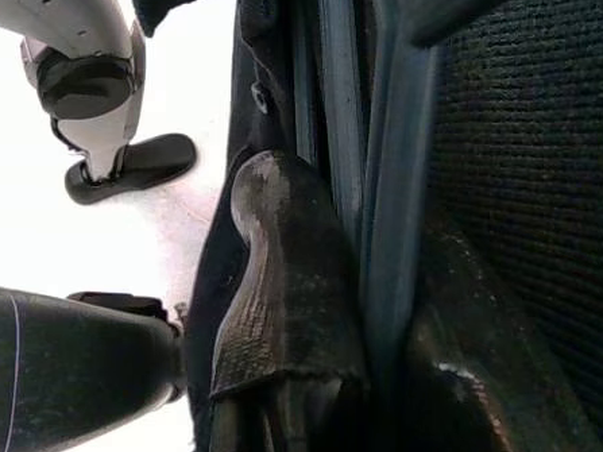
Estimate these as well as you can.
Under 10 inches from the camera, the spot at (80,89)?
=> No
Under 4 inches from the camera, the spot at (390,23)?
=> Yes
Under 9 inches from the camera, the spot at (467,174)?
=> Yes
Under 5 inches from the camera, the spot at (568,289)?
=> Yes
